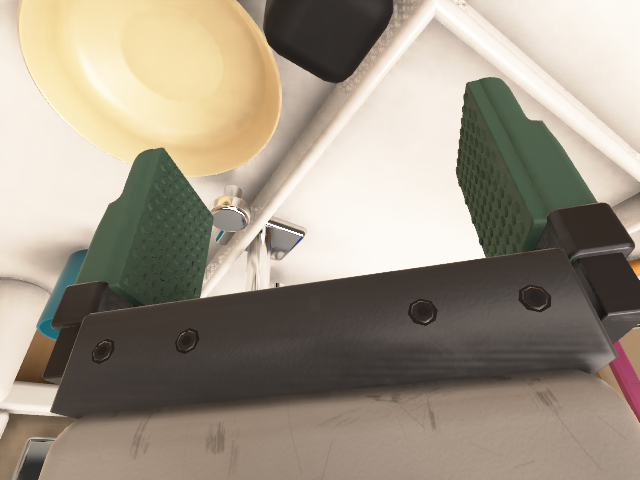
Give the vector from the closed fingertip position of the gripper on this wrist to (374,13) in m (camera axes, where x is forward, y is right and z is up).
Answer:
(-0.021, 0.017, 0.038)

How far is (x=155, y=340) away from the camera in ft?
0.232

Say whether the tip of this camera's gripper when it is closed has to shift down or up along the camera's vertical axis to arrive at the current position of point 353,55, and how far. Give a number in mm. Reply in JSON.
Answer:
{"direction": "up", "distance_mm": 31}

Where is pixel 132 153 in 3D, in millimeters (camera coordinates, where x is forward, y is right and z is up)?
(279, -142, 65)

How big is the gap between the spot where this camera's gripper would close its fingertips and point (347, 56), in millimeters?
34

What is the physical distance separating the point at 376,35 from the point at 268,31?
3.3 centimetres

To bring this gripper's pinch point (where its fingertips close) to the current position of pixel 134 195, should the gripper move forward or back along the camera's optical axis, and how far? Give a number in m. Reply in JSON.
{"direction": "back", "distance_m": 0.020}

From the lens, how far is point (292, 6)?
0.106 metres

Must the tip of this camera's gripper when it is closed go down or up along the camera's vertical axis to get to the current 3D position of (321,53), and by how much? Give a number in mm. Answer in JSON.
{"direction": "up", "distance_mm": 31}

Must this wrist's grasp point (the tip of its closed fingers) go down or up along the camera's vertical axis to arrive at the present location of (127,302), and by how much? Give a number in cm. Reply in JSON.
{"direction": "down", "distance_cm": 4.4}

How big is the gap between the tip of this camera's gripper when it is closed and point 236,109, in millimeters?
179

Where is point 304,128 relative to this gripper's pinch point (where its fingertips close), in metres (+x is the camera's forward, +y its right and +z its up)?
(0.184, -0.012, 0.067)

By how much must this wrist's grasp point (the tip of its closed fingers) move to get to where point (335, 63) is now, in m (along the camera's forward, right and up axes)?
(-0.010, 0.006, 0.029)

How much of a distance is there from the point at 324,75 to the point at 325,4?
2.2 centimetres

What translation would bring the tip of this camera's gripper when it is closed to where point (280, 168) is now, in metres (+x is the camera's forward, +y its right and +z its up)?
(0.211, -0.036, 0.038)

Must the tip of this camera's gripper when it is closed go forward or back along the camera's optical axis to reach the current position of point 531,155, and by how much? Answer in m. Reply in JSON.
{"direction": "back", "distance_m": 0.044}

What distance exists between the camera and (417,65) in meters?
0.271

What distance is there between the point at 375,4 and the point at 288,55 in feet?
0.098

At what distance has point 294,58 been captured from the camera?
0.118 metres

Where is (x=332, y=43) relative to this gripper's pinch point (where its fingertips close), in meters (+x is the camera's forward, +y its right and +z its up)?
(-0.015, 0.004, 0.033)
